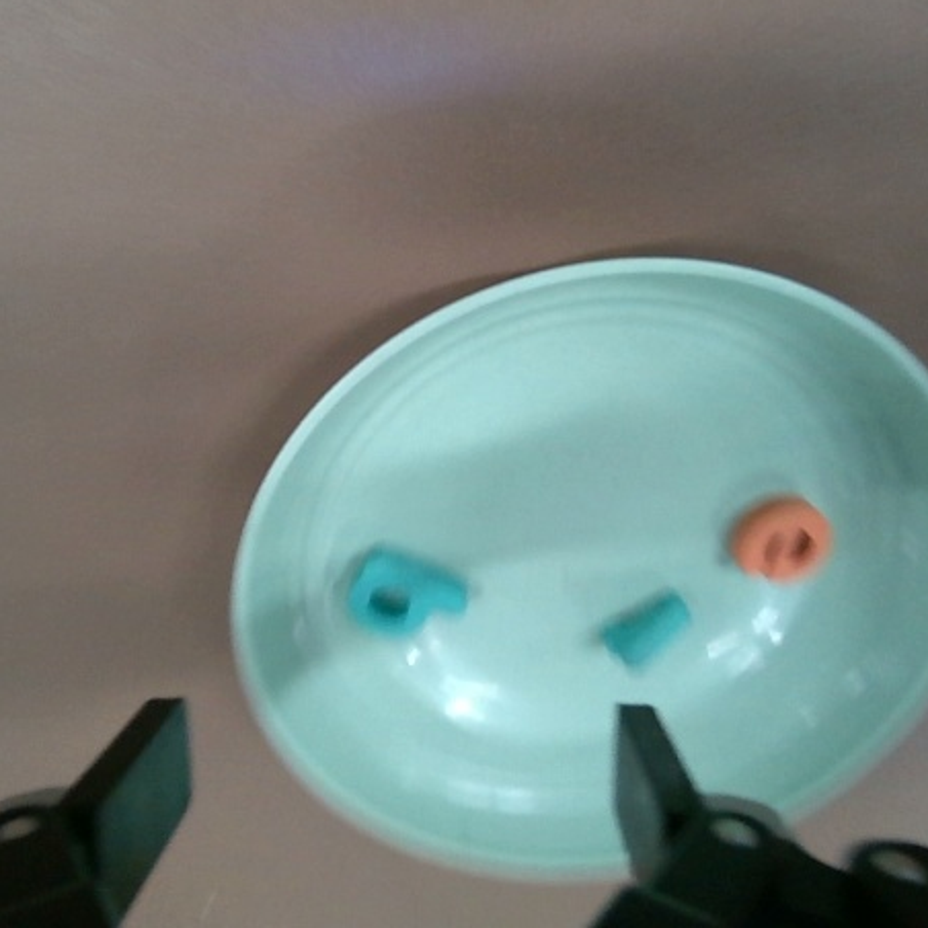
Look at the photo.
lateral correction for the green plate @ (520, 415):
Right
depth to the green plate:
8 inches
